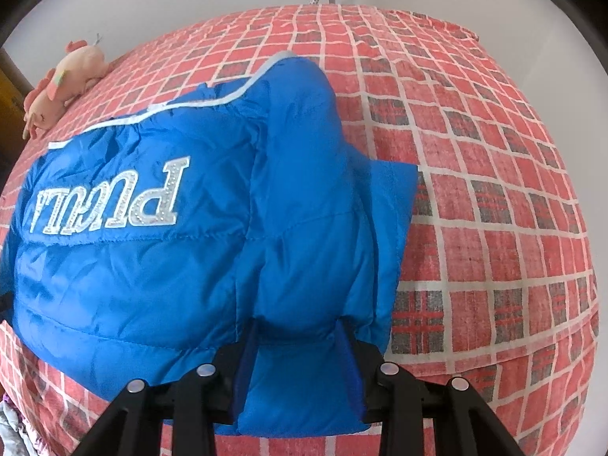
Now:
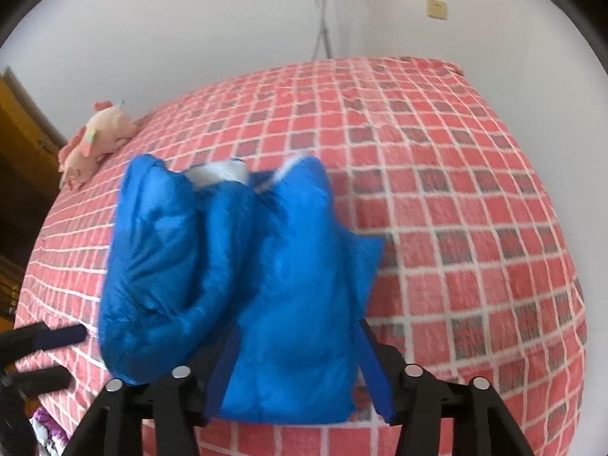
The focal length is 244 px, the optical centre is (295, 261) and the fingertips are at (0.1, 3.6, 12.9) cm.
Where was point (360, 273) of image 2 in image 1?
[389, 208]
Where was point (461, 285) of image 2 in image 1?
[502, 249]
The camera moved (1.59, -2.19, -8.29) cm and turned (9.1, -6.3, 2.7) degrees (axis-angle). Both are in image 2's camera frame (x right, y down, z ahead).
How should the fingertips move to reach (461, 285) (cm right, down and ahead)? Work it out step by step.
Same point in image 1: (502, 249)
Lens distortion: too large to triangulate
Depth ~ 21.8 cm
Right of the camera ~ 17.9 cm
Down from the camera ~ 2.5 cm
From the fingertips = (right, down, depth) - fingertips = (17.9, 2.5, 21.8) - (0.1, 3.6, 12.9) = (17.8, -1.1, 8.9) cm
Between the fingers? no
